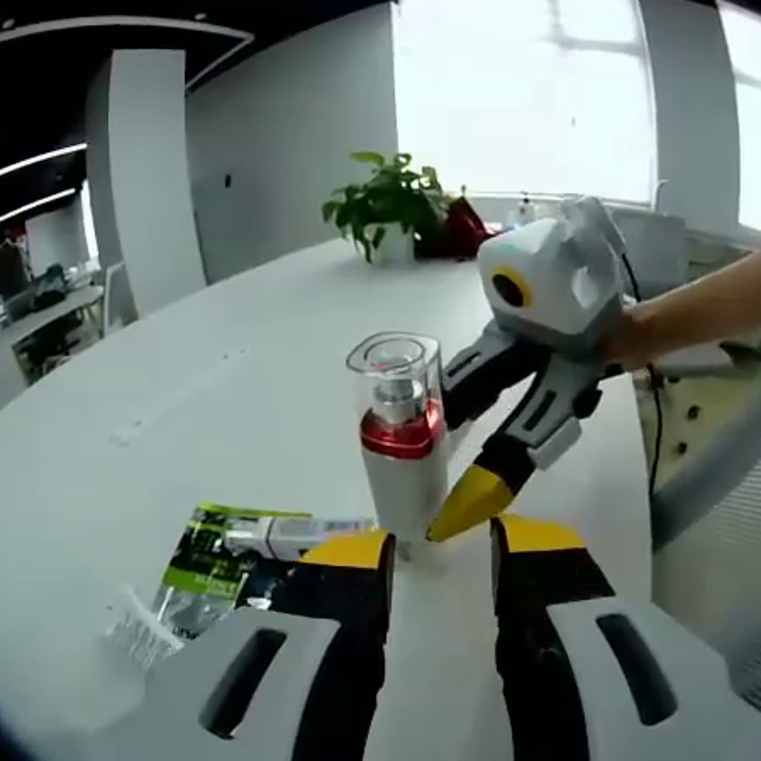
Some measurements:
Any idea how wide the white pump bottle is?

0.044m.

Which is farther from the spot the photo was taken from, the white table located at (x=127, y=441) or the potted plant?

The potted plant.

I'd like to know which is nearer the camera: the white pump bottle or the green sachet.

The white pump bottle.

